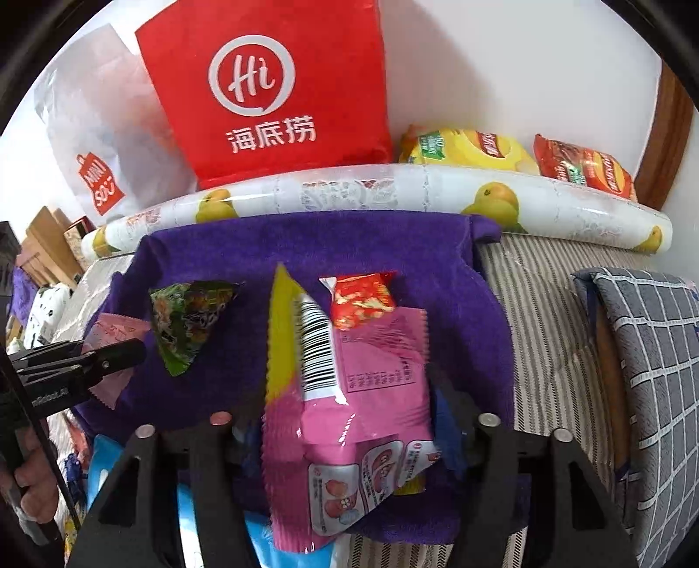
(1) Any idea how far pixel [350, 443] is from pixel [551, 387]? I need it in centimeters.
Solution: About 15.1 centimeters, straight-line.
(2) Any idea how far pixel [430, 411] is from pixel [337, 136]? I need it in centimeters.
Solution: About 22.7 centimeters, straight-line.
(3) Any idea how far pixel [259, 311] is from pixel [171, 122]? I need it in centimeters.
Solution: About 23.1 centimeters, straight-line.
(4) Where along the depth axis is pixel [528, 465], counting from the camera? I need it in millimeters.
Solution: Its depth is about 59 millimeters.
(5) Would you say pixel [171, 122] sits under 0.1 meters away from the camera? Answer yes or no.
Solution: no
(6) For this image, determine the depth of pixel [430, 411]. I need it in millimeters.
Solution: Estimated at 90 millimeters.
